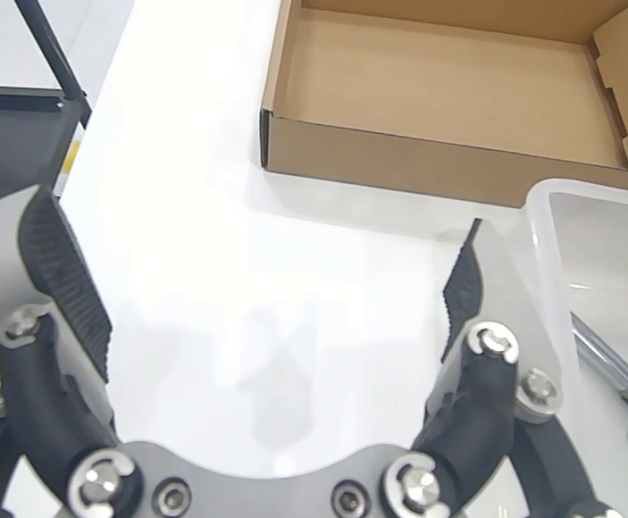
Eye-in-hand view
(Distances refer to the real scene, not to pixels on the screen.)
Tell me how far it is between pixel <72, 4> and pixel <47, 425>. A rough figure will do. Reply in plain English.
About 167 cm apart.
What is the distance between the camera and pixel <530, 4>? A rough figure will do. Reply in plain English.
Its depth is about 40 cm.
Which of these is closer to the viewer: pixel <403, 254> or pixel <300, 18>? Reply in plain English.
Pixel <403, 254>, it seems.
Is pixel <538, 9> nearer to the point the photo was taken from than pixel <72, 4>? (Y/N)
Y
